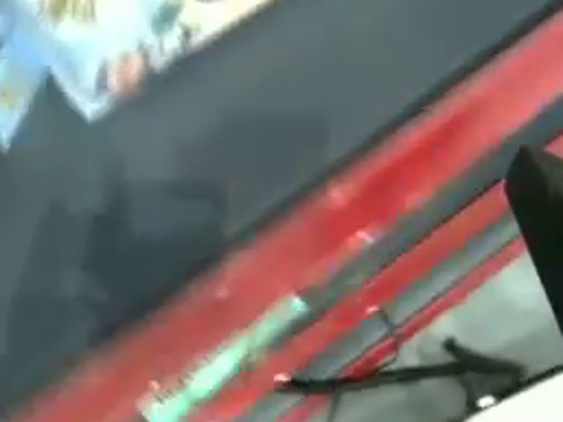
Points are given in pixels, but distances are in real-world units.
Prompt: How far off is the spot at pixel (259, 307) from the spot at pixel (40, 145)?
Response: 4.7 inches.

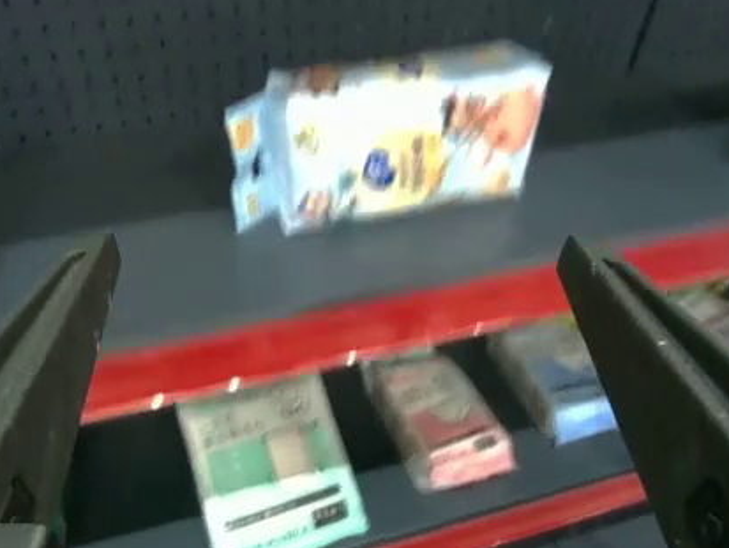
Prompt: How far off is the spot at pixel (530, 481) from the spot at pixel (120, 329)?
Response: 23.5 inches.

